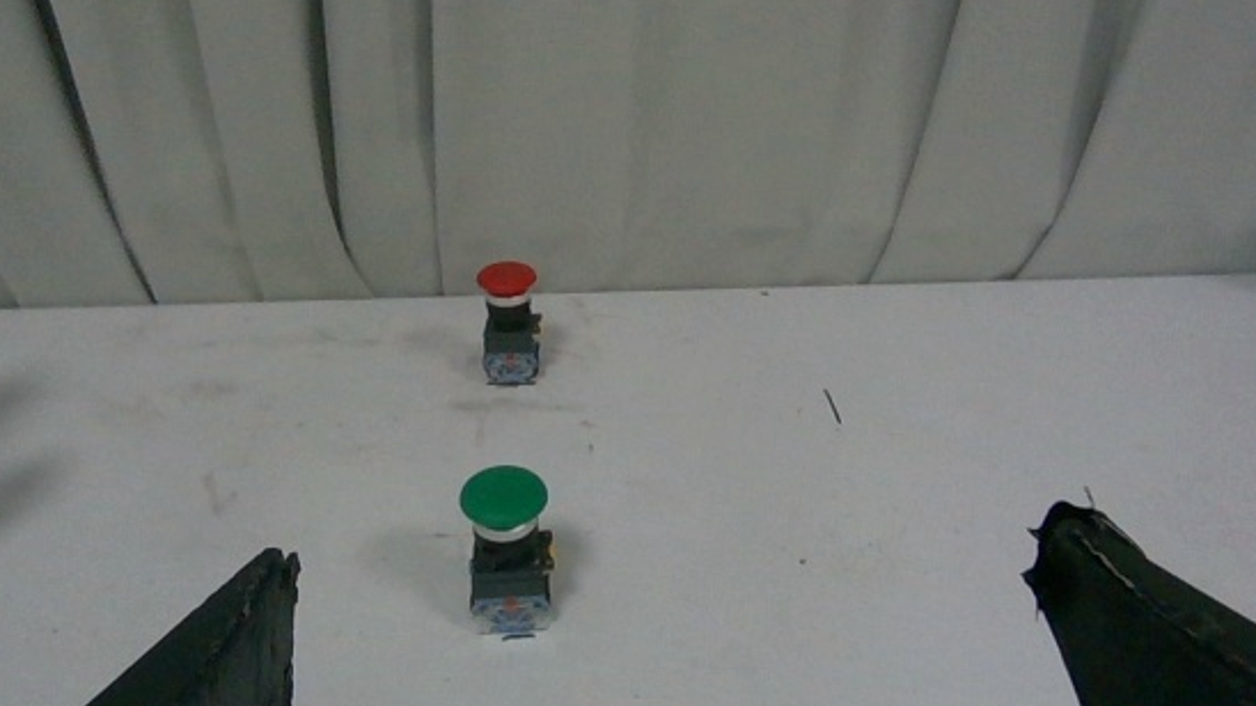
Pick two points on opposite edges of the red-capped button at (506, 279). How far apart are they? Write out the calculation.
Real size ≈ 3.6 cm
Opposite edges: (477, 279), (535, 279)
Size in pixels = 535 - 477 = 58 px
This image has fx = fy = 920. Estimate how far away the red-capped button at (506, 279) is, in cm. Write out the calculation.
Depth = focal length · real size / size in pixels = 920 · 3.6 / 58 = 57.1 cm
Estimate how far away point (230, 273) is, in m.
0.691
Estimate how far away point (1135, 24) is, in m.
0.575
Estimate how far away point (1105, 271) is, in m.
0.701
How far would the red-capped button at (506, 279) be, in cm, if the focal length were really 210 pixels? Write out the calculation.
Depth = focal length · real size / size in pixels = 210 · 3.6 / 58 = 13.0 cm
